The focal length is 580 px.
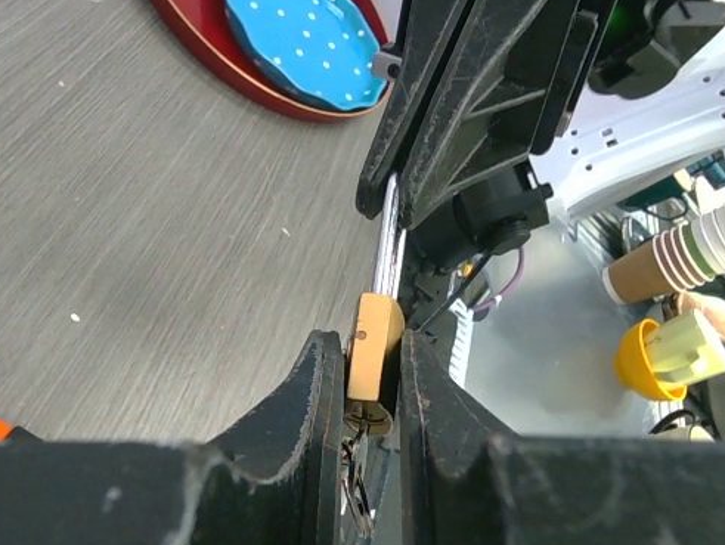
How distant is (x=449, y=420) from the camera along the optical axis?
87mm

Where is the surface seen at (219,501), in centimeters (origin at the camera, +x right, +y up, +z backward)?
(-1.0, -1.6, -4.0)

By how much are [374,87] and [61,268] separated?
0.390m

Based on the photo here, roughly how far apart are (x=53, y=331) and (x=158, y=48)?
0.856 ft

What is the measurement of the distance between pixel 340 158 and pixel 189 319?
9.80 inches

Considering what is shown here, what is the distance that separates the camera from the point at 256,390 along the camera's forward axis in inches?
16.23

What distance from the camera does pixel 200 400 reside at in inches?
15.06

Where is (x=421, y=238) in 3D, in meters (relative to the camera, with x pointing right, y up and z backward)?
(0.059, 0.034, -0.574)

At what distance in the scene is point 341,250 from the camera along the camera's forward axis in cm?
52.7

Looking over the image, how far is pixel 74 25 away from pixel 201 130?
0.116 meters

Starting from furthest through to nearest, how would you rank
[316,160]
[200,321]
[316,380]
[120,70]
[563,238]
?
[563,238], [316,160], [120,70], [200,321], [316,380]

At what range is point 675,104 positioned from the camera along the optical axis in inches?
17.67

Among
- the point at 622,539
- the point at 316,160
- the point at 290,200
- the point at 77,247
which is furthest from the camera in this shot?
the point at 316,160

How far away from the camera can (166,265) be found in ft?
1.334

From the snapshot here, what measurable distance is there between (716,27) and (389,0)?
51.5 centimetres

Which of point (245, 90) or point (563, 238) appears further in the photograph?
point (563, 238)

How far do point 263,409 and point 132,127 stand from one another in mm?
395

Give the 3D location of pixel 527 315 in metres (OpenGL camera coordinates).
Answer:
(0.198, -0.051, -0.689)

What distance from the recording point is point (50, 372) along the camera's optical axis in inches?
13.05

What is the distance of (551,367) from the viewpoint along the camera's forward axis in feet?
2.223

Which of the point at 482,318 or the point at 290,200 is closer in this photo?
the point at 290,200

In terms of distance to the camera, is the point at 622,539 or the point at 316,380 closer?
the point at 622,539

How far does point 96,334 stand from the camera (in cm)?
35.7
